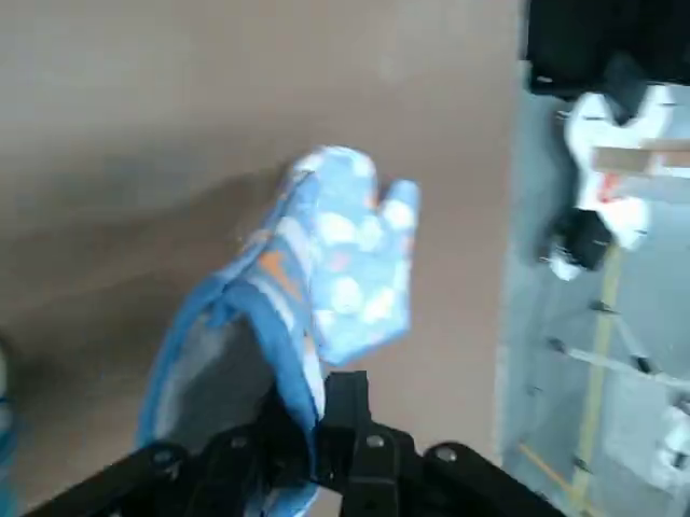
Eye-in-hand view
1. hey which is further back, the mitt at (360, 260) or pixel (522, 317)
Pixel (522, 317).
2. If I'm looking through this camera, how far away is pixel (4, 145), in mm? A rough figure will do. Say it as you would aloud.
Three hundred four millimetres.
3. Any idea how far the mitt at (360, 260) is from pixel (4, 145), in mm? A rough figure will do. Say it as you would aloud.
Three hundred thirty-six millimetres.
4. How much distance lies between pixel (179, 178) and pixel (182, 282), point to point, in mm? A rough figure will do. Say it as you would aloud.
One hundred one millimetres.
